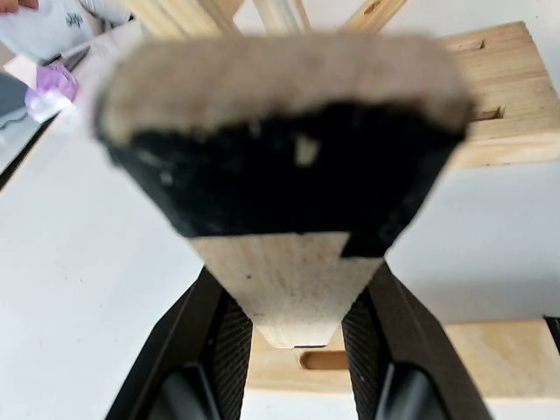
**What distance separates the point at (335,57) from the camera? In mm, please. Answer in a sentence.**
In camera coordinates, the point at (335,57) has a depth of 29 millimeters.

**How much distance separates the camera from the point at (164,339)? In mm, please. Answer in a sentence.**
The camera sees the point at (164,339) at a depth of 58 millimeters.

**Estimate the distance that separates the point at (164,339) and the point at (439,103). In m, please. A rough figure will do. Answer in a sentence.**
From the point at (164,339) to the point at (439,103) it is 0.06 meters.

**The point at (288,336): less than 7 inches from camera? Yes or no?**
yes

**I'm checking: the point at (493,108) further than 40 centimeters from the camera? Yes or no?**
no

